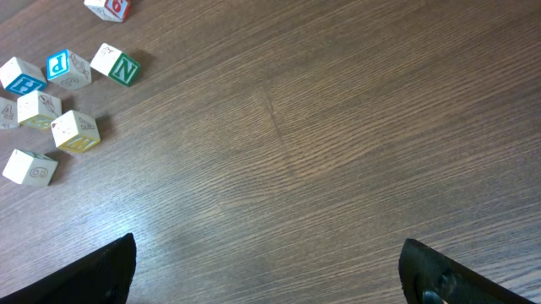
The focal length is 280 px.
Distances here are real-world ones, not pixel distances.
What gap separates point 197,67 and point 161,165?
0.110 m

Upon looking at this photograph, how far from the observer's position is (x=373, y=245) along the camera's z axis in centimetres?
21.5

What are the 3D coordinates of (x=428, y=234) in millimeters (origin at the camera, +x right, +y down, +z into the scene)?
(123, 63, 207)

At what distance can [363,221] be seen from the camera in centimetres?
22.0

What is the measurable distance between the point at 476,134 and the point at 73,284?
261mm

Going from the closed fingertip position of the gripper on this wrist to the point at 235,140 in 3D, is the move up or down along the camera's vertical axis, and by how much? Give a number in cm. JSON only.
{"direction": "up", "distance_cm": 4.5}

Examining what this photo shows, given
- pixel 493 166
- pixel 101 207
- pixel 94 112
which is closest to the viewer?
pixel 493 166

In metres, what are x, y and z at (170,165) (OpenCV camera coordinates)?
(-0.098, 0.014, 0.274)

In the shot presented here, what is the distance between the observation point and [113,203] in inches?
11.08

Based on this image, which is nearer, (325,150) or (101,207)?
(325,150)

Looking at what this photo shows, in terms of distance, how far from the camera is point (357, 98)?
24.2 cm

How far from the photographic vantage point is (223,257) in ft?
0.793

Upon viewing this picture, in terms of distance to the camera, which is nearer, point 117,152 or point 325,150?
point 325,150

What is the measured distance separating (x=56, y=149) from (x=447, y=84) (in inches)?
16.10

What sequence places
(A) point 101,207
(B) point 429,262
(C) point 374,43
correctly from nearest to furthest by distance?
(B) point 429,262
(C) point 374,43
(A) point 101,207

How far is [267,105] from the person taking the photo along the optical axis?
0.861ft

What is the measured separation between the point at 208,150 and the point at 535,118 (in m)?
0.268

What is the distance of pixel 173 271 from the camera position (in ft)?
0.822

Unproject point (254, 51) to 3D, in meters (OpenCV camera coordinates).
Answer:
(-0.014, -0.103, 0.279)

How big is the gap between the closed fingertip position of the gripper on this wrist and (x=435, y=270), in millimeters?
51

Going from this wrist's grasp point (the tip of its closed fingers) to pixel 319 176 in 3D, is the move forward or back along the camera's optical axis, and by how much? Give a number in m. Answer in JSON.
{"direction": "forward", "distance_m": 0.141}

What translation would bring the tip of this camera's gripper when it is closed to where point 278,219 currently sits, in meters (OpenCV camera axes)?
(0.009, 0.024, 0.142)

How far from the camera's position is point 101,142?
302 mm

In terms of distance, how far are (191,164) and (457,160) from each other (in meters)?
0.230

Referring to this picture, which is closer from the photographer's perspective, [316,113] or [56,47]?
[316,113]

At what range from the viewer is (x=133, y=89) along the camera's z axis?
306 millimetres

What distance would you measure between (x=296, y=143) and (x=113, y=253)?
0.184 meters
